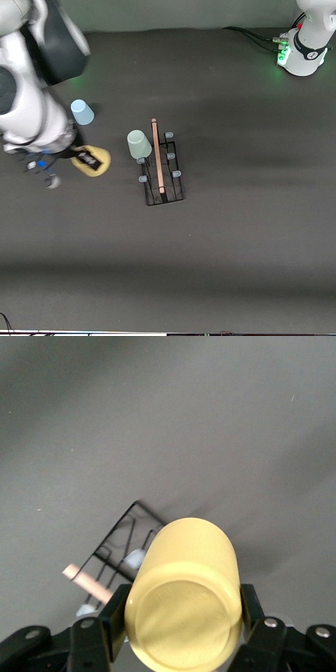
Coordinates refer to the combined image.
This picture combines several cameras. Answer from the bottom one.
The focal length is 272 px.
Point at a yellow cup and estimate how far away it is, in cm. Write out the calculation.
Pixel: (183, 595)
Edges: (128, 594), (240, 594)
Size in the image = 240 − 128 = 112 px
True size ≈ 5.3 cm
Distance from the camera = focal length × true size / size in the image = 272 × 5.3 / 112 = 12.9 cm
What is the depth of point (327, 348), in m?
0.43
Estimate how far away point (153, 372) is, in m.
0.43
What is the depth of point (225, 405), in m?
0.45
